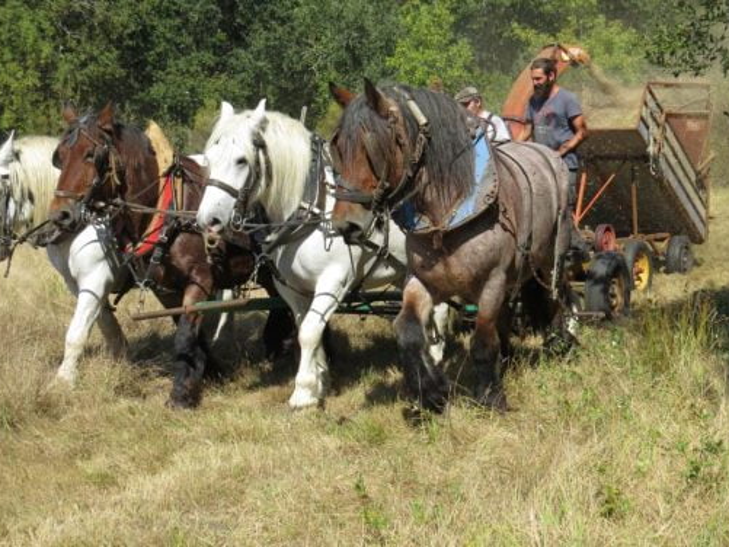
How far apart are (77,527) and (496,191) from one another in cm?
281

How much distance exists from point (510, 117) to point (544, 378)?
9.23ft

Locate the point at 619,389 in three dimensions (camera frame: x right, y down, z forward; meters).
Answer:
(1.38, 0.63, 5.68)

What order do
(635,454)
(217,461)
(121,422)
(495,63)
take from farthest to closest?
(495,63) → (121,422) → (217,461) → (635,454)

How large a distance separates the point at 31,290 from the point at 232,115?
557cm

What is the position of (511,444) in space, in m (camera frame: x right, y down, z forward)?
(0.74, 0.86, 5.31)

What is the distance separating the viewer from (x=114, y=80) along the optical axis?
68.9 feet

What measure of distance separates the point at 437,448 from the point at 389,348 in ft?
11.7

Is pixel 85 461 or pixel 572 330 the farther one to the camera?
pixel 572 330

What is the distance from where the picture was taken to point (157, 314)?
7387 mm

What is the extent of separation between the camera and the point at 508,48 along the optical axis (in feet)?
147

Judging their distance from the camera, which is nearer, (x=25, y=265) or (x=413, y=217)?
(x=413, y=217)

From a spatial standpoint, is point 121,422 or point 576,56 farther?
point 576,56

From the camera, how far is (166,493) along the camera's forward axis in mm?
5370

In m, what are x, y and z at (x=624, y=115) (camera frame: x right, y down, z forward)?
(2.77, -1.68, 11.16)

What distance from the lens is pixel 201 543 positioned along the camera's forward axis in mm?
4578

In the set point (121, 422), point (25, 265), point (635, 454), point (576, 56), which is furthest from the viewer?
point (25, 265)

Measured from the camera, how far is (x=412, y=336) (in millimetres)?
5847

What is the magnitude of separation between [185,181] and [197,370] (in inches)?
54.1

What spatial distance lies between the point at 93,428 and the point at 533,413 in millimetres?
2876

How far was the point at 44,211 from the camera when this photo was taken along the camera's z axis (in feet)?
26.1

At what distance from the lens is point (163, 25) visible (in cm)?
2131

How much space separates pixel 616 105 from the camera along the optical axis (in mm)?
11679
